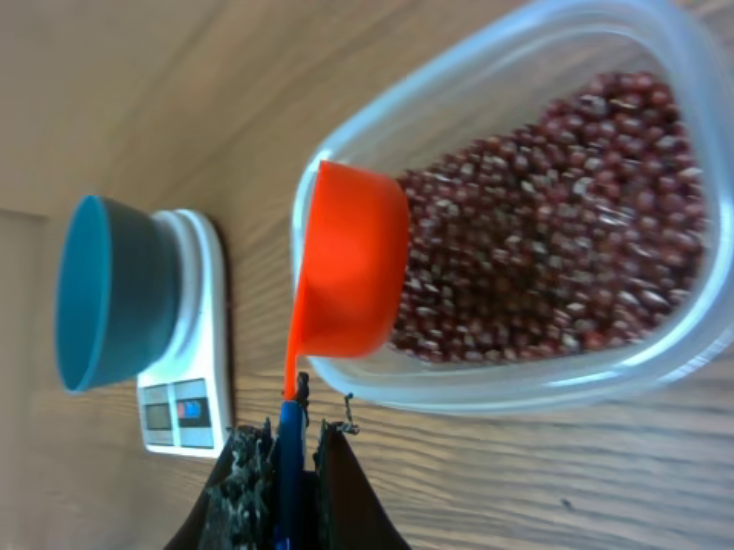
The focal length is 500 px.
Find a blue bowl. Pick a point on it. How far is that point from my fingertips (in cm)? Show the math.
Where the fingertips would meet: at (304, 455), depth: about 9.5 cm
Blue bowl: at (120, 266), depth: about 35.7 cm
Ahead = object depth - fingertip depth = 35.7 - 9.5 = 26.2 cm
Right of the fingertips: about -13.3 cm
Down from the fingertips: about -4.0 cm
Total distance = sqrt(ahead^2 + right^2 + down^2) = sqrt(26.2^2 + (-13.3)^2 + (-4.0)^2) = 29.7 cm
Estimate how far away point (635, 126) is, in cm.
15.8
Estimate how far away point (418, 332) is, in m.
0.22
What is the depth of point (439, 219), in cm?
21.4
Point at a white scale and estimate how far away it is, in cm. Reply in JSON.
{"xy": [184, 382], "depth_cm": 42.4}
